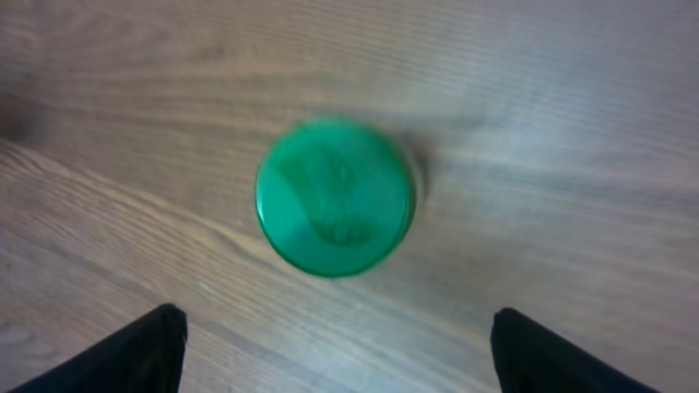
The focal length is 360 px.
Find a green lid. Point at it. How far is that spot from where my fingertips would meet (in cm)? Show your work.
Where the fingertips would meet: at (345, 325), depth: about 9.5 cm
Green lid: at (333, 187), depth: about 14.0 cm
Forward = object depth - fingertip depth = 14.0 - 9.5 = 4.5 cm
Right of the fingertips: about -0.5 cm
Down from the fingertips: about -3.8 cm
Straight-line distance = sqrt(forward^2 + right^2 + down^2) = sqrt(4.5^2 + (-0.5)^2 + (-3.8)^2) = 5.9 cm
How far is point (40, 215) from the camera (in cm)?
30.2
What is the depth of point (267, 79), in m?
0.237
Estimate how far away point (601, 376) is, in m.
0.060
